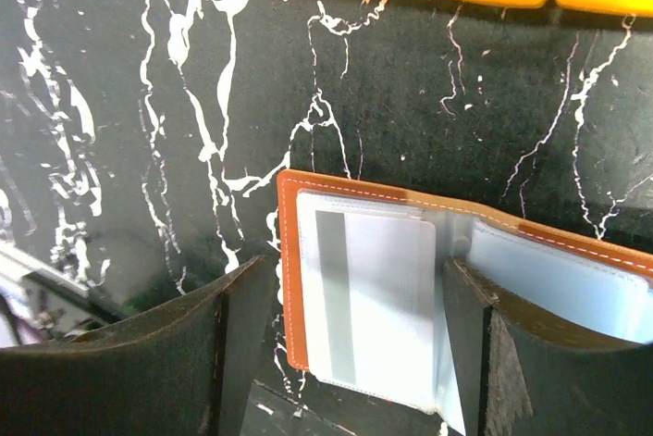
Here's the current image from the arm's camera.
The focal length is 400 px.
**What is the distance that the fingertips are from the wallet @ 371,234? Answer in cm. Digits only.**
1.4

